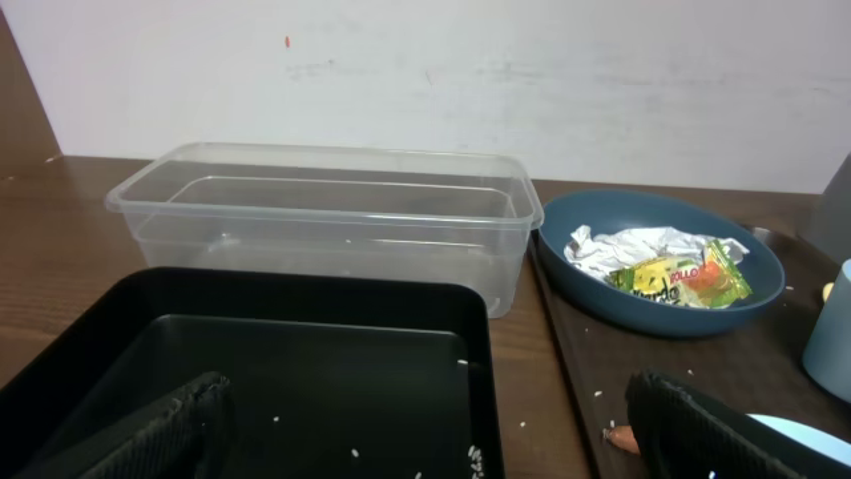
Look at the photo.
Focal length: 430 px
### How is the cup positioned relative to the gripper's fingertips? Answer with x, y, z in inches, where the camera axes are x right, y down, z forward.
(10.8, 1.5, 7.7)

